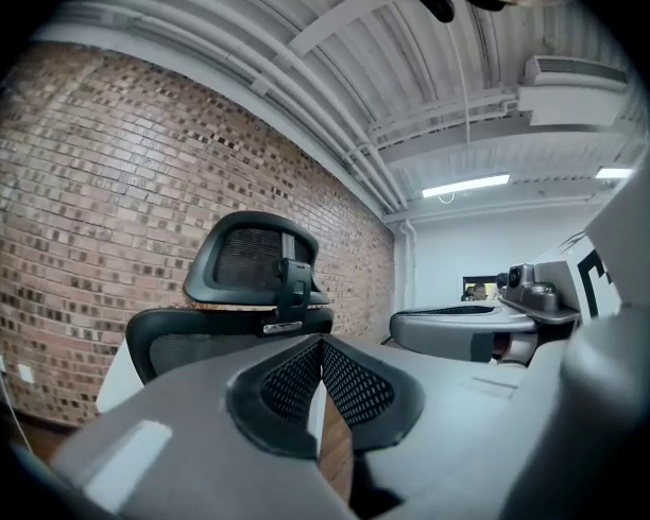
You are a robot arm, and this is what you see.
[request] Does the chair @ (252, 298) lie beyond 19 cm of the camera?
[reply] Yes.
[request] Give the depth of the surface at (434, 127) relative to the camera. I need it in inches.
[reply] 44.3 in.
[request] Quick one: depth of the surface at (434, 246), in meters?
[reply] 2.791 m.
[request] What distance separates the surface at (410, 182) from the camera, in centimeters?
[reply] 242.0 cm.
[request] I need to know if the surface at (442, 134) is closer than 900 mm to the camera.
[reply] No.
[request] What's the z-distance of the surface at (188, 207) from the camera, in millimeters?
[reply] 677 mm.
